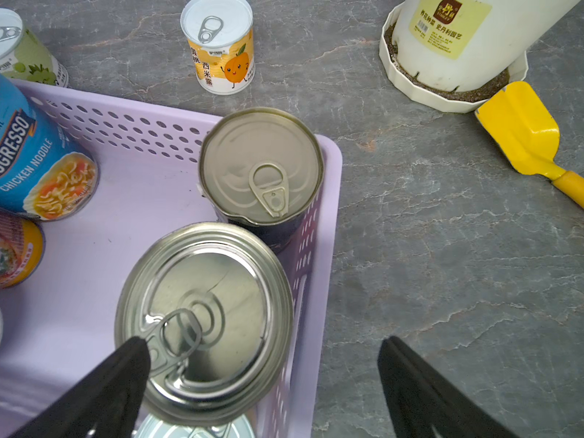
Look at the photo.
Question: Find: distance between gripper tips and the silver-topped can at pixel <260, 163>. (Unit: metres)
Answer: 0.093 m.

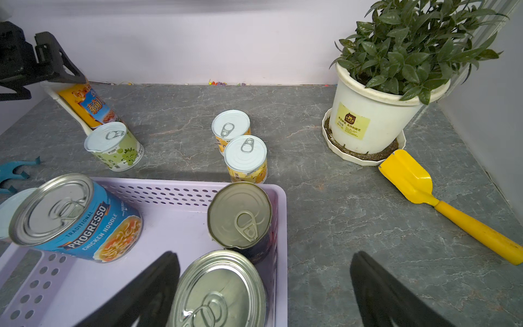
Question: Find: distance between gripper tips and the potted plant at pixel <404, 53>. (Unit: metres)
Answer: 0.301 m.

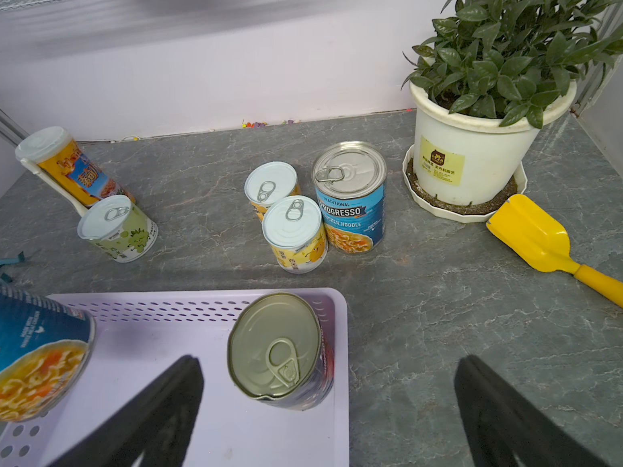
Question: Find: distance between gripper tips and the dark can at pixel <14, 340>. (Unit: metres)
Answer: 0.229 m.

